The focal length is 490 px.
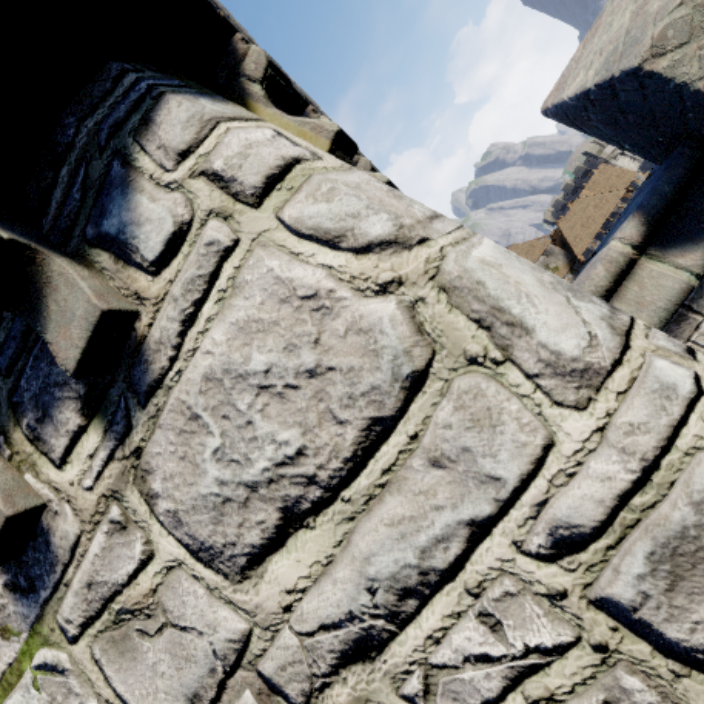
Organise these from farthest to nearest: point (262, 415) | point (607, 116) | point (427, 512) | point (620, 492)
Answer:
1. point (607, 116)
2. point (262, 415)
3. point (427, 512)
4. point (620, 492)

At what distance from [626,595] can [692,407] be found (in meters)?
0.54

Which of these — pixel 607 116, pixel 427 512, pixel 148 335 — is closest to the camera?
pixel 427 512

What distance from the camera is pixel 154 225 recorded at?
6.03 ft

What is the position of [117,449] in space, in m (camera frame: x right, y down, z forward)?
(-0.97, 0.39, 1.97)

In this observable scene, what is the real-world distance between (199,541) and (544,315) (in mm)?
1464

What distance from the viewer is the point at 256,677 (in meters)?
1.83

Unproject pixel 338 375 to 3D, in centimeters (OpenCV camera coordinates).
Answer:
(-5, 7, 165)

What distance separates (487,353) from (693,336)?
2452mm

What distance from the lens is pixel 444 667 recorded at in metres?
1.61

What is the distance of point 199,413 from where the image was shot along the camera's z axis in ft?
6.01

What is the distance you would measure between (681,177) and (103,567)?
3886 millimetres

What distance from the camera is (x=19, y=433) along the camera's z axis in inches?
84.3

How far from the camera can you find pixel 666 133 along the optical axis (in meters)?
3.31

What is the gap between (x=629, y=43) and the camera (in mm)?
3013

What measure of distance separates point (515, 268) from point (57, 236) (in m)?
1.85

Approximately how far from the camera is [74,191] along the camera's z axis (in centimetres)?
195

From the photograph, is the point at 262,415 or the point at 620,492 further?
the point at 262,415

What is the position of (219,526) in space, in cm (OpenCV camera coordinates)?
(-50, 64, 184)

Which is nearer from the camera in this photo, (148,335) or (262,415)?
(262,415)

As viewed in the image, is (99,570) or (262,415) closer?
(262,415)

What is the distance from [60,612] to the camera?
2125 millimetres

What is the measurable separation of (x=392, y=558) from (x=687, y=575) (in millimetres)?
784
